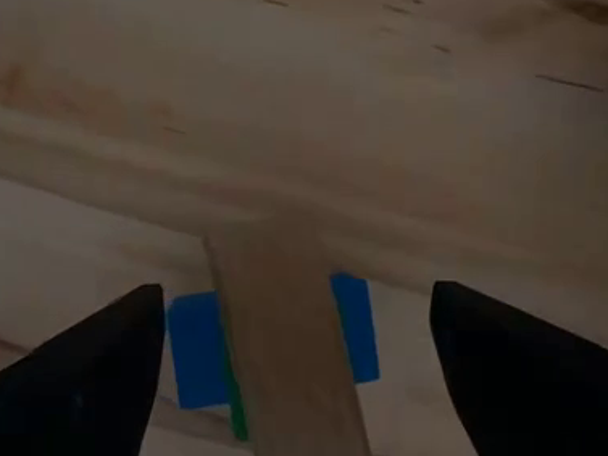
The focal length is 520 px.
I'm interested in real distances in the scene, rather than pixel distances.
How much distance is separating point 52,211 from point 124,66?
5.7 cm

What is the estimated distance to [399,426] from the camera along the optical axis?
19.5 centimetres

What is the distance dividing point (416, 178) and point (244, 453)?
0.382 feet

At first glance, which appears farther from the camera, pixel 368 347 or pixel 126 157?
pixel 126 157

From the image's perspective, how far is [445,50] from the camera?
0.624 feet

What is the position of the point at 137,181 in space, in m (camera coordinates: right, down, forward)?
(-0.059, -0.016, 0.179)

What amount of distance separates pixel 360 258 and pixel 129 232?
3.24 inches

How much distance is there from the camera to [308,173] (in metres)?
0.186

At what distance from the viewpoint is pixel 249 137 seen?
0.183 m

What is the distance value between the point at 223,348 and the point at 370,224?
0.229 feet

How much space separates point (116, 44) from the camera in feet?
0.576

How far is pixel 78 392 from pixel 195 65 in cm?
14.1

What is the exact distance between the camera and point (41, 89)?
0.173m

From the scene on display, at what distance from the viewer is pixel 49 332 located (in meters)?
0.178

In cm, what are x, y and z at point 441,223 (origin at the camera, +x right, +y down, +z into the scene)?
(4.8, -0.2, 19.3)

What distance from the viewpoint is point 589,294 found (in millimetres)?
201

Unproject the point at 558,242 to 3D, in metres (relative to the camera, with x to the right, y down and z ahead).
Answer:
(0.092, 0.005, 0.198)

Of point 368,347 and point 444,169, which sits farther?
point 444,169

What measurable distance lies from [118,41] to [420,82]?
10.8 cm

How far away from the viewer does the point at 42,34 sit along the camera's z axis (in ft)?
0.565

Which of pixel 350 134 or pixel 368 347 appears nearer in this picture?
pixel 368 347
